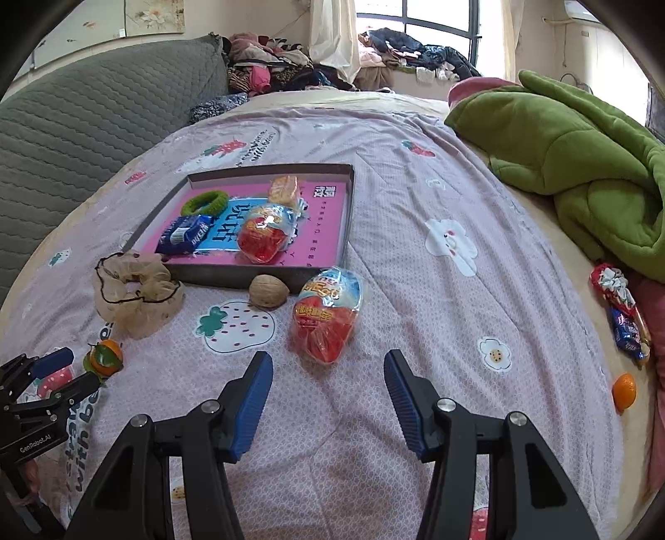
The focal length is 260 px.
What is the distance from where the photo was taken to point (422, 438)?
0.216 ft

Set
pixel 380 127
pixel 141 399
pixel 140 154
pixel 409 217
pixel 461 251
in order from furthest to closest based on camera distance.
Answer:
pixel 140 154 → pixel 380 127 → pixel 409 217 → pixel 461 251 → pixel 141 399

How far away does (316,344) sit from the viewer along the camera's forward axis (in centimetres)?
16.9

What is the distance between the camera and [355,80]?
5.777 ft

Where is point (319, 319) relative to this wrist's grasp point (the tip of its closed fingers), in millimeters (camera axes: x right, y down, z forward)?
(-8, -17, 42)

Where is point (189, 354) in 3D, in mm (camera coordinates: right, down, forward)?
(-120, 55, 190)

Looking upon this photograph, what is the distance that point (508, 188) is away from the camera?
1.295 feet

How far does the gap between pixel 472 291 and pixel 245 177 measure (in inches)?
14.72

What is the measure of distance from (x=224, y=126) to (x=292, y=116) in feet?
0.73

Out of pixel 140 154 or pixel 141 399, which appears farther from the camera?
pixel 140 154

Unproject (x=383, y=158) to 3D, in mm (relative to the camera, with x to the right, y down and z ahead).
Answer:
(100, -249, 427)

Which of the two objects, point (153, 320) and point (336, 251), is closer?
point (153, 320)

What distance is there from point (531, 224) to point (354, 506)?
437mm

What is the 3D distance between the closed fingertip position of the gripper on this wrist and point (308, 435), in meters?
0.07

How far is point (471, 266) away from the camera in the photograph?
24.9 cm

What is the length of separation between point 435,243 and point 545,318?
15.5 cm

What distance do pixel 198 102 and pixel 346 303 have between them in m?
1.49

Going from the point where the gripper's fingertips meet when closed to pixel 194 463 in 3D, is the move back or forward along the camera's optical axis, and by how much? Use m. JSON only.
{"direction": "back", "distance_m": 0.079}

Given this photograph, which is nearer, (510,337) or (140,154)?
(510,337)

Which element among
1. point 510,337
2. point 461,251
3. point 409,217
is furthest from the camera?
point 409,217

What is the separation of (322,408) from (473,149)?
66.6 cm

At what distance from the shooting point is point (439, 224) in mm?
299

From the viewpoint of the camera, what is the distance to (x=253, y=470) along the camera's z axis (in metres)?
0.13

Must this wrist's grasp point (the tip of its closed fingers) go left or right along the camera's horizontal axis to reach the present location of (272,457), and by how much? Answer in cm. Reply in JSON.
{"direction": "left", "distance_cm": 3.9}

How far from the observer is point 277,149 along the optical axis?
0.48m

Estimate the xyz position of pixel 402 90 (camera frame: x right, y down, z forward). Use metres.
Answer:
(0.725, -2.005, 1.892)

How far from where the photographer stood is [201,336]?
0.669 ft
